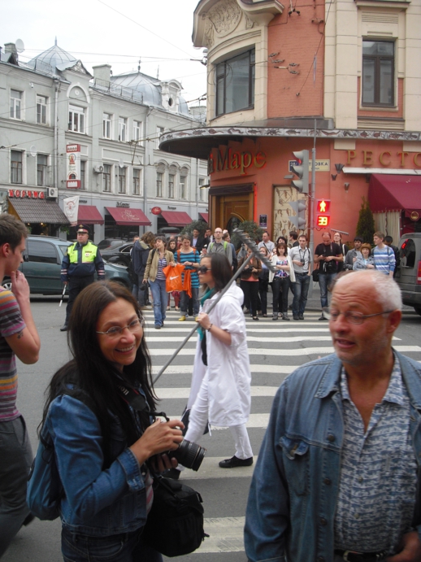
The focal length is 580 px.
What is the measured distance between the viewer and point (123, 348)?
7.56 ft

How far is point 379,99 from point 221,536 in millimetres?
18091

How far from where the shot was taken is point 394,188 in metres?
18.5

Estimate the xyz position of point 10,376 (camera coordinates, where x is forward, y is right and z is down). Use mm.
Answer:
(3053, -1050, 500)

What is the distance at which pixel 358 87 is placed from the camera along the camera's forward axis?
19016 mm

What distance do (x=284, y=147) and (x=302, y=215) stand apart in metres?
5.21

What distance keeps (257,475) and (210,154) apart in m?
21.7

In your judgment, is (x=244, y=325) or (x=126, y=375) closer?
(x=126, y=375)

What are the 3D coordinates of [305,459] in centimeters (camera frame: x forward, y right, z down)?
(210, 34, 65)

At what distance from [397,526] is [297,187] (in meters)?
13.7

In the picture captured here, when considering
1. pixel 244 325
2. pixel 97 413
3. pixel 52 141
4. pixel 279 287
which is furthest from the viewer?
pixel 52 141

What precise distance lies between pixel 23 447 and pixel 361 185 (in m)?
17.8

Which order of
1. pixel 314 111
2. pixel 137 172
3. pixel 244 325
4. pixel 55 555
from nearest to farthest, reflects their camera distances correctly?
pixel 55 555 < pixel 244 325 < pixel 314 111 < pixel 137 172

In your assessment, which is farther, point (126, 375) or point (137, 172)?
point (137, 172)

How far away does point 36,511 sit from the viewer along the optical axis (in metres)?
2.23

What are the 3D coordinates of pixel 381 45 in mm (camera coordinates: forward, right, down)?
(19203, 5662, -7800)

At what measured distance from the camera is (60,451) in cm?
210

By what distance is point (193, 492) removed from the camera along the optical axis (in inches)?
94.0

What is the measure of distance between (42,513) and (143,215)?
43.0m

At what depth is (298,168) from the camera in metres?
15.2

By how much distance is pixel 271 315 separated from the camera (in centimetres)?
1455

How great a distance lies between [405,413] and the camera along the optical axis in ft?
6.77

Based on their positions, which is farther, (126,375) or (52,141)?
(52,141)
